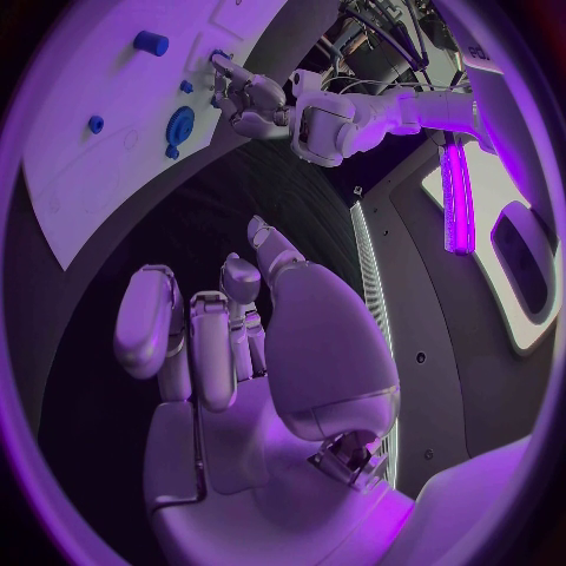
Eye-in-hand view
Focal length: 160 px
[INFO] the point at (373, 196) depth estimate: 2.28 m.
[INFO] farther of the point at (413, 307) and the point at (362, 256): The point at (362, 256).
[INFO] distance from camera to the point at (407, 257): 1.41 m.
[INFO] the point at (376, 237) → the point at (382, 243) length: 0.15 m.
